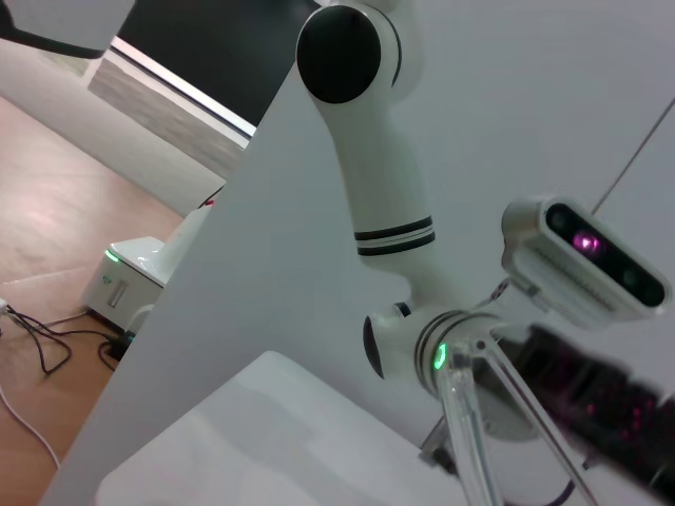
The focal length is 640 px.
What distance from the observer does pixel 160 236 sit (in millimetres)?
3138

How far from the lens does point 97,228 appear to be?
2.769m

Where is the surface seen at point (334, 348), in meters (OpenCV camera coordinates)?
(-0.012, 0.113, 0.766)

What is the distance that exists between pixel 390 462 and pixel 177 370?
0.300 m

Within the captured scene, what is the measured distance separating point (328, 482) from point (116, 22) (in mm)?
414

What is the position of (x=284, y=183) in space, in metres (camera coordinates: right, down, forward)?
(-0.071, -0.083, 0.751)

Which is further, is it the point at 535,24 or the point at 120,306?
the point at 120,306

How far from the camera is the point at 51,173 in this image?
2.998 m

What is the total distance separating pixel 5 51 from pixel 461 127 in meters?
3.777

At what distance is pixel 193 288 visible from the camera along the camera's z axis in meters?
0.789

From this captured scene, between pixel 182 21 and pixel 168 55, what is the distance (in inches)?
9.97

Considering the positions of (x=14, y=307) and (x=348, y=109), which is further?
(x=14, y=307)

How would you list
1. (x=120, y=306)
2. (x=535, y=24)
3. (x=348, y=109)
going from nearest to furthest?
(x=348, y=109) < (x=535, y=24) < (x=120, y=306)

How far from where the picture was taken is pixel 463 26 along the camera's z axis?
2.291 feet

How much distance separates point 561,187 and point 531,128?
0.238 ft

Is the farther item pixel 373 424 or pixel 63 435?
pixel 63 435

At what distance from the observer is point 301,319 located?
76.9 cm

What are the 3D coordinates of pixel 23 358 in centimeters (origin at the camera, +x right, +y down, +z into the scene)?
(-86.9, 28.3, 174.8)

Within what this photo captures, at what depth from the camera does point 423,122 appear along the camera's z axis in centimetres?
71.9

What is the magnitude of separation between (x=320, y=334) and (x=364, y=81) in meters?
0.460

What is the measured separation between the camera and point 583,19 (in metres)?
0.676

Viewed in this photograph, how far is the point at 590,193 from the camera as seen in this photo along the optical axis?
0.697 meters

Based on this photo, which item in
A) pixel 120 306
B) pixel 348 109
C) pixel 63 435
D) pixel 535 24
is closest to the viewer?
pixel 348 109
